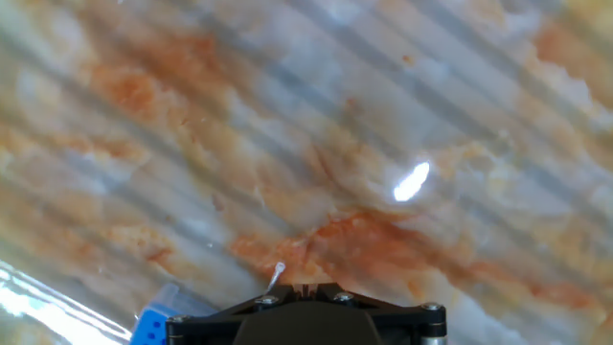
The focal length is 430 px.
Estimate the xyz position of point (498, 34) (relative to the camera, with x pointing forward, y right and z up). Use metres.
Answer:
(0.256, 0.111, 0.085)

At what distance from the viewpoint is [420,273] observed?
0.29 metres

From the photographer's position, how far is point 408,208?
0.28 m

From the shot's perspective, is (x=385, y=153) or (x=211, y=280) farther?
(x=211, y=280)

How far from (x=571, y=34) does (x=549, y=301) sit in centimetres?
17.2

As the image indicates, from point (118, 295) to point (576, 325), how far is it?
0.32 meters

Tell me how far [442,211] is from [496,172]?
1.64 inches

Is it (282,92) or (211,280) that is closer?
(282,92)

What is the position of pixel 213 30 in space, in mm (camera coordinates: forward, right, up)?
(262, -59, 90)

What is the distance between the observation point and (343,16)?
258 millimetres

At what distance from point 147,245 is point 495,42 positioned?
25.8cm

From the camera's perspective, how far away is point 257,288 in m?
0.30

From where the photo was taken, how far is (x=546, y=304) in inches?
11.62

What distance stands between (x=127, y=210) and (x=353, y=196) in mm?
152

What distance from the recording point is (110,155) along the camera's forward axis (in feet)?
0.93

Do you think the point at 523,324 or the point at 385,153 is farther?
the point at 523,324

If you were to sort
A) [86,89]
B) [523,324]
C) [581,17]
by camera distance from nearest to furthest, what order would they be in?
1. [581,17]
2. [86,89]
3. [523,324]

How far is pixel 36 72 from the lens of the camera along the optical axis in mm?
272

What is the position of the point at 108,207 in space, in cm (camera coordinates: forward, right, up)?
(29.1, -13.5, -1.9)

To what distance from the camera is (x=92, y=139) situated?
11.06 inches

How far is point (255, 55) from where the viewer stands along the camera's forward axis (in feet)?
0.87

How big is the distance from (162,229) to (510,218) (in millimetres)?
231

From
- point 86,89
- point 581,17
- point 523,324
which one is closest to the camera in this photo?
point 581,17
